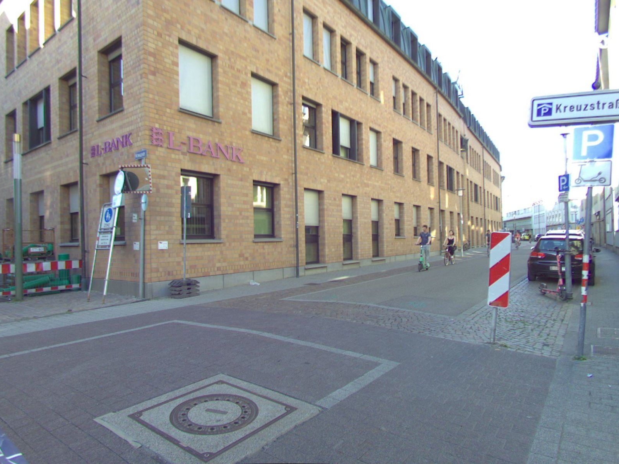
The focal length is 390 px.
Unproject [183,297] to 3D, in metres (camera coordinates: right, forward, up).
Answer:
(-3.38, 10.18, -1.71)

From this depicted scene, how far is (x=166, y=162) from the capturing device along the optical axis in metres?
10.6

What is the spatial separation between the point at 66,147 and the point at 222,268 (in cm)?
701

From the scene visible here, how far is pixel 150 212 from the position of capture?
33.2ft

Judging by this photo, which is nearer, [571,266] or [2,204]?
[571,266]

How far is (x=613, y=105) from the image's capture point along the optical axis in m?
4.78

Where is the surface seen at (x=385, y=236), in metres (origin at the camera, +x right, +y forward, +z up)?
(4.27, 21.97, -0.23)

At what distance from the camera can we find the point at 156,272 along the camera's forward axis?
10.2m

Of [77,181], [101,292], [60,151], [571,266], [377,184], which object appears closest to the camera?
[571,266]

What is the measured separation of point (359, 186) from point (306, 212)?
4.38m

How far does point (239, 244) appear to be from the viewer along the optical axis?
12.8 meters

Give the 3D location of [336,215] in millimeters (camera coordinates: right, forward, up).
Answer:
(1209, 17746, 730)

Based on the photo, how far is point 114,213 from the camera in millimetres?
9671

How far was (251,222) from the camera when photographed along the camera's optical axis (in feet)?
43.4

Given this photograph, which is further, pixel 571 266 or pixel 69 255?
pixel 69 255

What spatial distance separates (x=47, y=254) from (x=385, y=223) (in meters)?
16.2

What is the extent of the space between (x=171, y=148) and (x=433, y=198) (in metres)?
22.5

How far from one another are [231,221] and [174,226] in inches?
87.1

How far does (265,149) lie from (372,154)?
9.33 m

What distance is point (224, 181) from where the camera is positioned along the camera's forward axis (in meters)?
12.3

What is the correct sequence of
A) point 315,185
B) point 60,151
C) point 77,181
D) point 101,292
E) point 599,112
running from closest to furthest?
1. point 599,112
2. point 101,292
3. point 77,181
4. point 60,151
5. point 315,185

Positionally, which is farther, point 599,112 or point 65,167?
point 65,167

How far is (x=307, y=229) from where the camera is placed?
17317 mm
